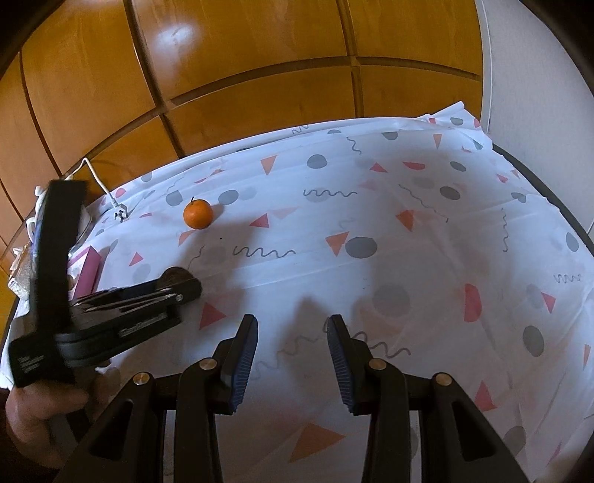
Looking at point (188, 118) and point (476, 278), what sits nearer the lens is point (476, 278).
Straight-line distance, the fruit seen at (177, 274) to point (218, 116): 345 millimeters.
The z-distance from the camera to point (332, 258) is 210 millimeters.
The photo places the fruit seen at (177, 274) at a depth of 201 millimeters.
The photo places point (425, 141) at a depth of 314 millimeters.
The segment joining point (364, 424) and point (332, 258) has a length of 144 millimeters.
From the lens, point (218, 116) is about 373 millimeters away.
